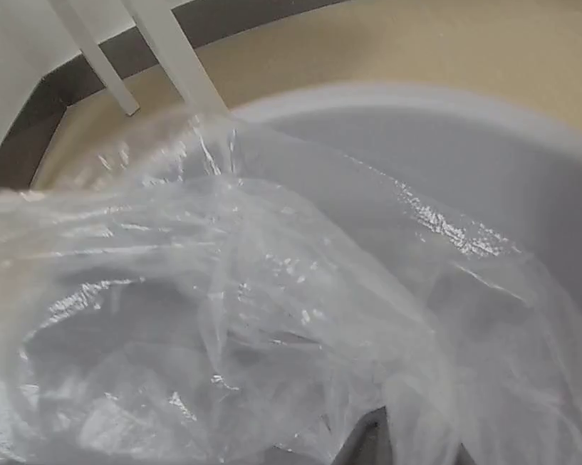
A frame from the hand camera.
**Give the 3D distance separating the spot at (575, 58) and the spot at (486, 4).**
About 20.2 centimetres.

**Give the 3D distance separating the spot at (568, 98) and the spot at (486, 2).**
About 27.7 centimetres.

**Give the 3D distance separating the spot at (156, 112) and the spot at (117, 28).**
About 23.2 centimetres.

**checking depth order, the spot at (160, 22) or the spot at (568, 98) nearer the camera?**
The spot at (160, 22).

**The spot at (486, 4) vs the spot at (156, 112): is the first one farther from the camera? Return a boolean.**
False

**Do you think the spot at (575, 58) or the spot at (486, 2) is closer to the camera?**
The spot at (575, 58).

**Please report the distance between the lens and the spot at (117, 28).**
About 68.2 centimetres.

